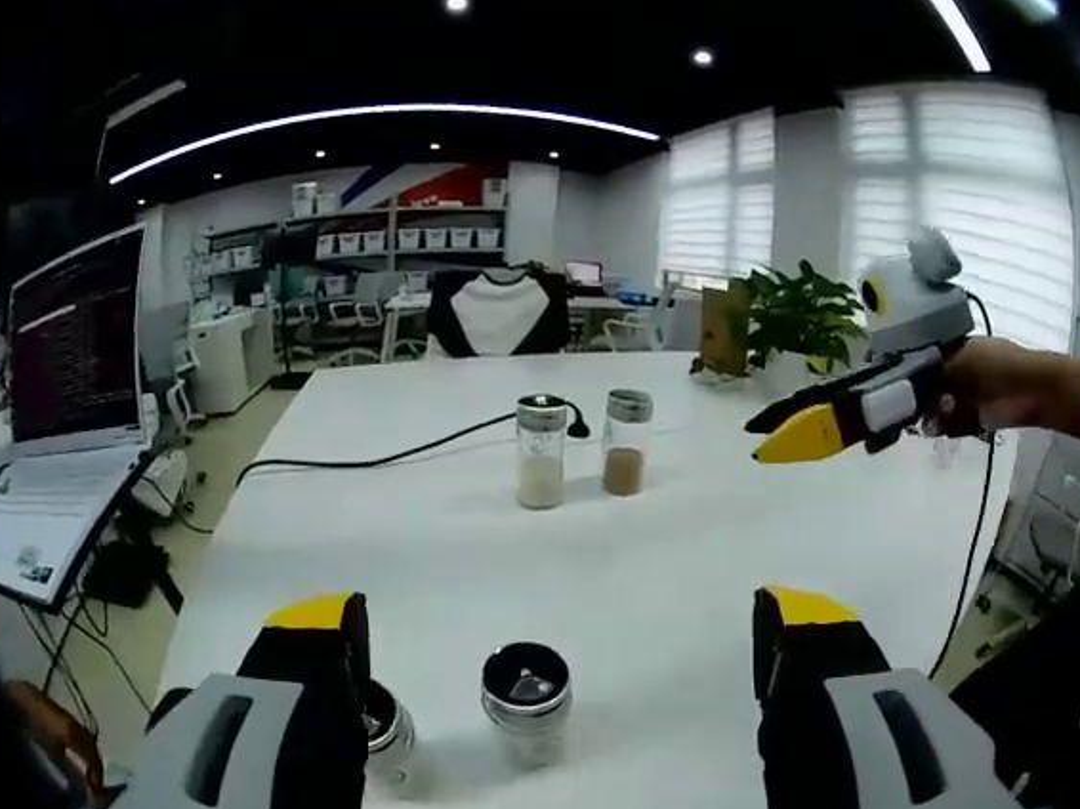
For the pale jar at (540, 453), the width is 5.2 cm.
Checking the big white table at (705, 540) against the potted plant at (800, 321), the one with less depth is the big white table.
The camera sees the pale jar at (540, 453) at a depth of 43.0 cm.
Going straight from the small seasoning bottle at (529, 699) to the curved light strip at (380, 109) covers 413.5 cm.
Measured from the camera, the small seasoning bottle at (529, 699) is 15.1 cm away.
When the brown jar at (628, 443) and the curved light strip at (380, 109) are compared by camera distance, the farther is the curved light strip.
